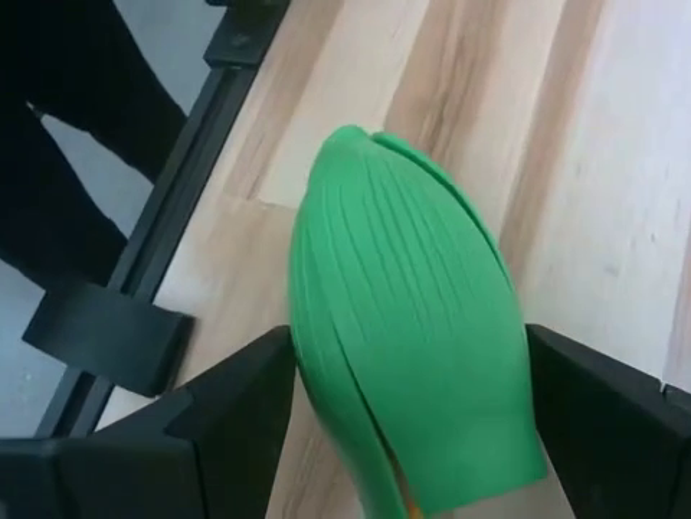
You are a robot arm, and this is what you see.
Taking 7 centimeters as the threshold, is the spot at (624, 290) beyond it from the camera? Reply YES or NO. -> YES
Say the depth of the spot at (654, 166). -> Approx. 11.8 centimeters
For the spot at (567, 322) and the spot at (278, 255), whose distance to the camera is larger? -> The spot at (278, 255)
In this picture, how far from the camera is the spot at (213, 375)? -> Approx. 7.8 centimeters
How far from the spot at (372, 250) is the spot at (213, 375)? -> Approx. 3.9 centimeters
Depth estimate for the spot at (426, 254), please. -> Approx. 9.4 centimeters
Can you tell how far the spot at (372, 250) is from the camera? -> Approx. 9.6 centimeters
